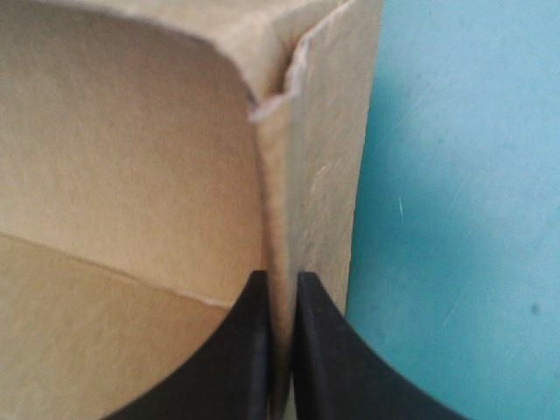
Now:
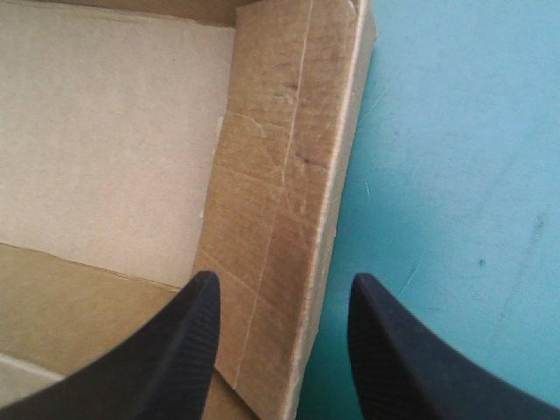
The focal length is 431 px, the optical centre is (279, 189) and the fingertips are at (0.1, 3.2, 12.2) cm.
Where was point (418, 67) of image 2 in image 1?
[474, 57]
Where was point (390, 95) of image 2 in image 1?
[436, 93]
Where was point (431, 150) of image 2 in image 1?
[482, 164]
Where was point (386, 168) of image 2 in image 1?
[424, 183]
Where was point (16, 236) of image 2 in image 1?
[18, 231]
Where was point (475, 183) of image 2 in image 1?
[534, 210]
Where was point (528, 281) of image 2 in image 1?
out of view
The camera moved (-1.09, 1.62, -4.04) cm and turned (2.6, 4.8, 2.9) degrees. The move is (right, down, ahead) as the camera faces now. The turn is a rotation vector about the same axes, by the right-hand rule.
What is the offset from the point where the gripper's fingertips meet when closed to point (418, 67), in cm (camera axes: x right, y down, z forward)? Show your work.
Same point in image 1: (474, 57)
Lens distortion: small
Without the rotation = (474, 57) rotated by (-2.6, -4.8, -2.9) degrees = (424, 74)
Parallax in y = 74 - 67 = 7 px, too small to triangulate
Depth: about 25.4 cm
Right of the camera = (x - centre x) * depth / focal length = (418 - 279) * 25.4 / 431 = 8.2 cm
Down from the camera = (y - centre y) * depth / focal length = (67 - 189) * 25.4 / 431 = -7.2 cm
Offset = (right, down, depth) - fingertips = (8.2, -7.2, 25.4) - (0.1, 3.2, 12.2) = (8.1, -10.4, 13.2) cm
Between the fingers? no
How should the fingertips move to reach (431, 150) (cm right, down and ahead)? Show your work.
Same point in image 1: (482, 164)
Lens distortion: small
Without the rotation = (482, 164) rotated by (-2.6, -4.8, -2.9) degrees = (438, 175)
Parallax in y = 175 - 150 = 25 px
Pixels from centre = 175 - 189 = -14 px
Depth = (focal length * move down - pixels from centre * move ahead) / parallax = (431 * 1.62 - (-14) * (-4.04)) / 25 = (698.22 - 56.56) / 25 = 641.66 / 25 = 25.7 cm
Right of the camera = (x - centre x) * depth / focal length = (431 - 279) * 25.7 / 431 = 9.1 cm
Down from the camera = (y - centre y) * depth / focal length = (150 - 189) * 25.7 / 431 = -2.3 cm
Offset = (right, down, depth) - fingertips = (9.1, -2.3, 25.7) - (0.1, 3.2, 12.2) = (9.0, -5.5, 13.5) cm
Between the fingers? no
